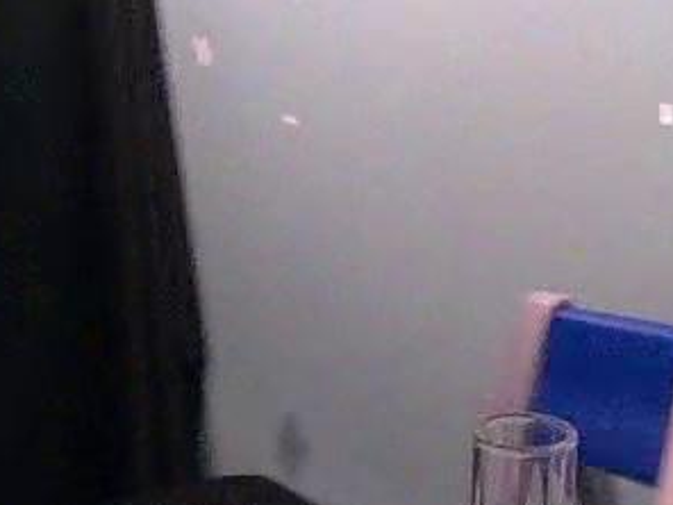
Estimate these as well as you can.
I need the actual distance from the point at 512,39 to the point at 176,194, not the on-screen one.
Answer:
Approximately 56.8cm
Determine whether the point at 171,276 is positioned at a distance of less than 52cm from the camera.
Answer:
No
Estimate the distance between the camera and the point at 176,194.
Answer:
Approximately 106.8cm
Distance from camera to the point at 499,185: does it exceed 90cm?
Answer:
No
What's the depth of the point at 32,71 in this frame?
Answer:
Approximately 103.3cm
